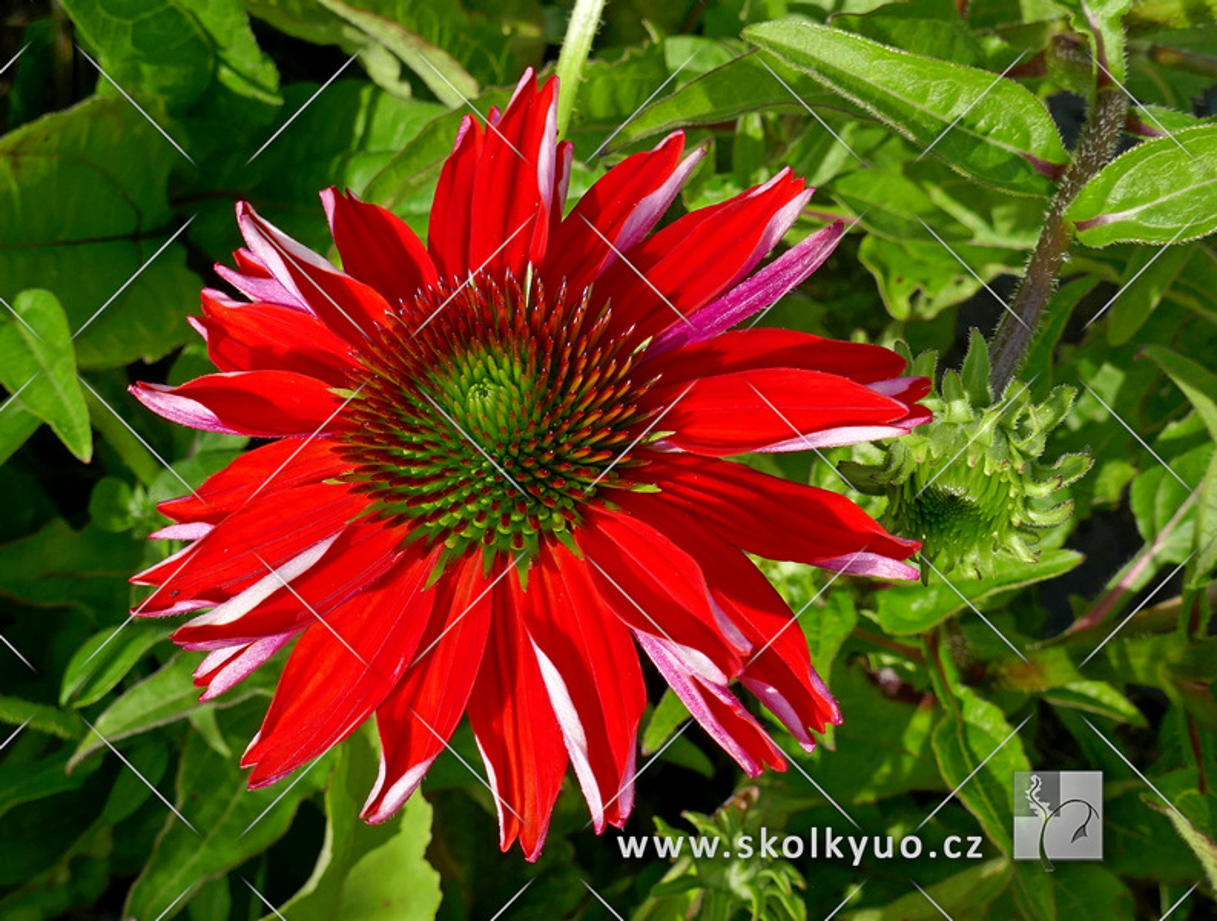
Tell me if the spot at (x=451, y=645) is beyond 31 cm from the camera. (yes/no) No
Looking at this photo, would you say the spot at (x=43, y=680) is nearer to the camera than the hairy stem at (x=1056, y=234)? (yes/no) No
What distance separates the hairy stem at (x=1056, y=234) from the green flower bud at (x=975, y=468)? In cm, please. 4.0 cm
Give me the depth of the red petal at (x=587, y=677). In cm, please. 21.9 cm
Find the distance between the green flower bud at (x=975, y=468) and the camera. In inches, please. 8.7 in
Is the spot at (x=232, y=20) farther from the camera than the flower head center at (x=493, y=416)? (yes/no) Yes
